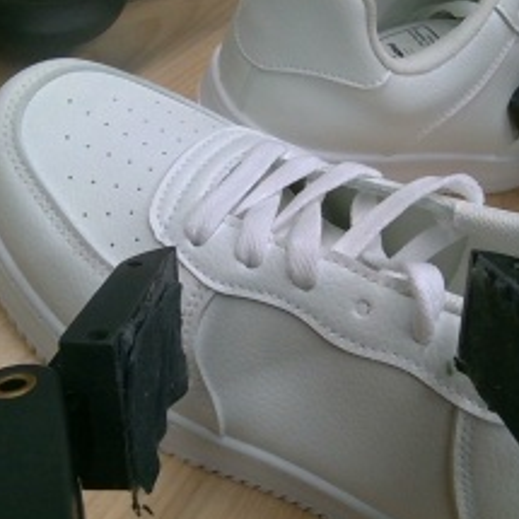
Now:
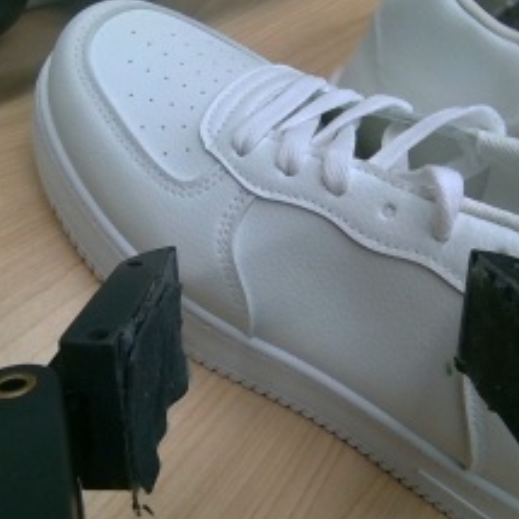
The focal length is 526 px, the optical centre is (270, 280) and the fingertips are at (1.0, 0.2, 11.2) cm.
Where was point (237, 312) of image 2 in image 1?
[205, 414]
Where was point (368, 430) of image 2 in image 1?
out of view
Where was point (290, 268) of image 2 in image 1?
[258, 367]
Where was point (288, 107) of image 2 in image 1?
[247, 183]
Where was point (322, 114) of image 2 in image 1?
[283, 189]
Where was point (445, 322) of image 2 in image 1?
[428, 425]
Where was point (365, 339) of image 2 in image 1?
[344, 437]
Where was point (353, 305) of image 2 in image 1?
[330, 405]
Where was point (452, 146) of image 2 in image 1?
[427, 218]
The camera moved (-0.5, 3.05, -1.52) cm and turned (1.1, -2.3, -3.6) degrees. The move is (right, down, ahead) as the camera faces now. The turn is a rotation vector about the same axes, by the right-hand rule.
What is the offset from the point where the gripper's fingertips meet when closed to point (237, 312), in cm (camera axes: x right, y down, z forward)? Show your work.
Same point in image 1: (205, 414)
Lens distortion: small
With the camera's turn undone = (205, 414) rotated by (-1.1, 2.3, 3.6) degrees = (217, 420)
Parallax in y = 420 - 312 = 108 px
Pixels from centre = 420 - 280 = 140 px
Depth = (focal length × move down - pixels from centre × move ahead) / parallax = (526 × 3.05 - 140 × (-1.52)) / 108 = (1604.3 - (-212.8)) / 108 = 1817.1 / 108 = 16.8 cm
Right of the camera = (x - centre x) × depth / focal length = (237 - 270) × 16.8 / 526 = -1.1 cm
Down from the camera = (y - centre y) × depth / focal length = (312 - 280) × 16.8 / 526 = 1.0 cm
Offset = (right, down, depth) - fingertips = (-1.1, 1.0, 16.8) - (1.0, 0.2, 11.2) = (-2.1, 0.8, 5.6) cm
Would the fingertips close on that exact spot? no
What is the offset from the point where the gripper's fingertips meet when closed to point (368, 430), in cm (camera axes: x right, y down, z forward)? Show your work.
Same point in image 1: out of view, so can't triangulate
Depth ≈ 18.1 cm
Right of the camera = (x - centre x) × depth / focal length = (368 - 270) × 18.1 / 526 = 3.4 cm
Down from the camera = (y - centre y) × depth / focal length = (430 - 280) × 18.1 / 526 = 5.2 cm
Offset = (right, down, depth) - fingertips = (3.4, 5.2, 18.1) - (1.0, 0.2, 11.2) = (2.4, 5.0, 6.9) cm
Would the fingertips close on that exact spot? no
